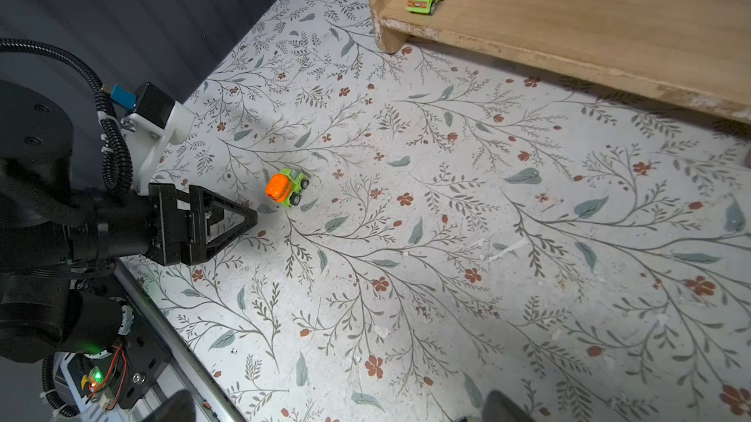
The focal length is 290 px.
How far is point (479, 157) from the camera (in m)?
0.32
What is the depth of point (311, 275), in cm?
32.5
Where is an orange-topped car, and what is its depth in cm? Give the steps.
Position in the image: (286, 185)
Endpoints: (278, 202), (295, 170)
Size in pixels = sqrt((295 - 278)**2 + (202 - 170)**2) = 36 px
Actual size ~ 4.5 cm
Distance from the camera = focal length * actual size / size in pixels = 290 * 4.5 / 36 = 36.2 cm
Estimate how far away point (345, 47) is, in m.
0.46
